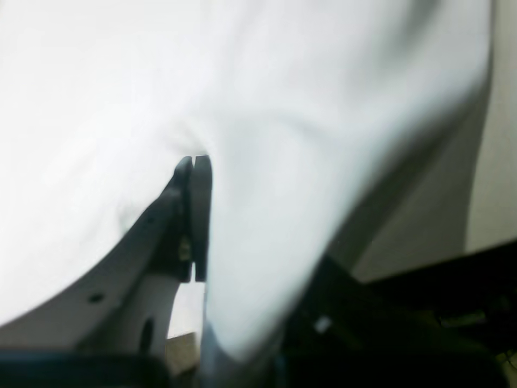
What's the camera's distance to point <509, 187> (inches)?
That's 4.3 in.
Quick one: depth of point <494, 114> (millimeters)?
105 mm.
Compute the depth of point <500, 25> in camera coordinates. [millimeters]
Close to 108 mm.
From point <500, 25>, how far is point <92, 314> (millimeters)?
I'd say 151 mm.
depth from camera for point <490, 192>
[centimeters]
It's roughly 10.8 cm from the lens.
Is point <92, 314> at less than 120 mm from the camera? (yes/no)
yes
